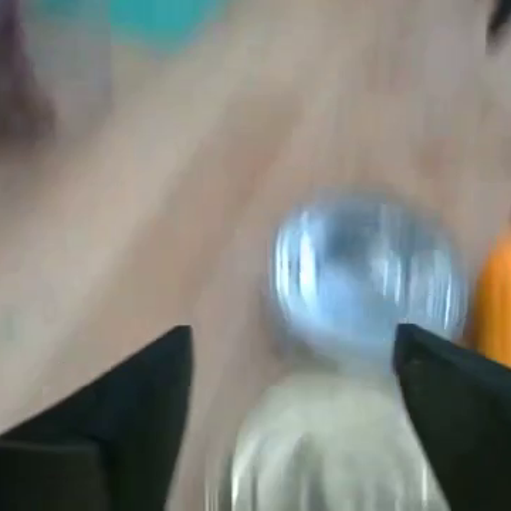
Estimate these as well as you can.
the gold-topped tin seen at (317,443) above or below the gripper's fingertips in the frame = below
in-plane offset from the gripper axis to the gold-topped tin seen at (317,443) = 1.7 centimetres to the right and 8.1 centimetres down
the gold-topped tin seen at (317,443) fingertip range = 10.1 centimetres
